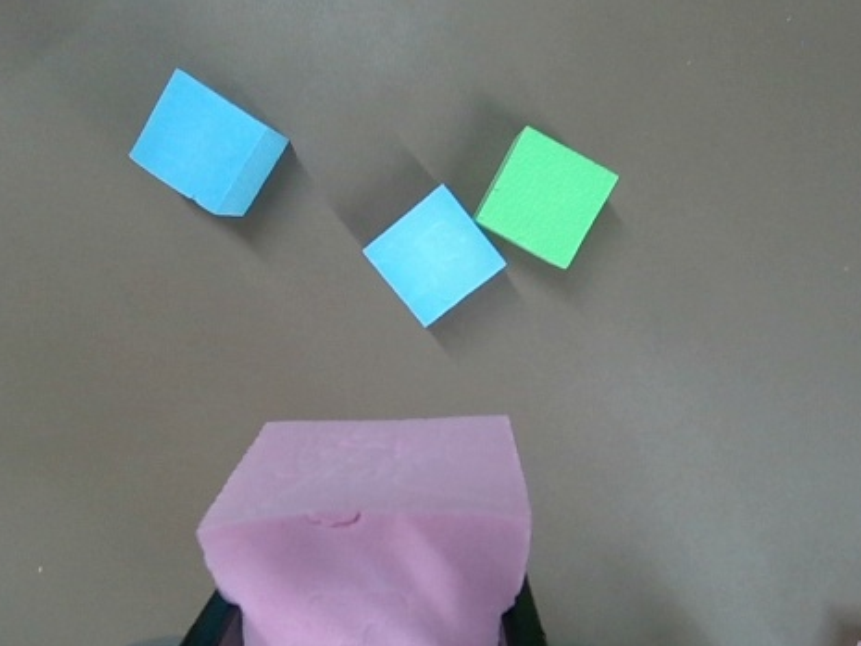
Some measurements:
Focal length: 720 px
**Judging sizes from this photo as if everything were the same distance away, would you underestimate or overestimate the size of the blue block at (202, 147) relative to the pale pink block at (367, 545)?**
underestimate

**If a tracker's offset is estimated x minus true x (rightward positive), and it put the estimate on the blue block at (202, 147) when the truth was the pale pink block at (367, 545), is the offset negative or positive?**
negative

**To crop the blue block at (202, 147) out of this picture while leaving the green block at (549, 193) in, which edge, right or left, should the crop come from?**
left

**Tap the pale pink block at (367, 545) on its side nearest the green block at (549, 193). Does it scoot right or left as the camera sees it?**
left

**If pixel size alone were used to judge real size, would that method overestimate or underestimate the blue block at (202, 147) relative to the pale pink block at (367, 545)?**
underestimate

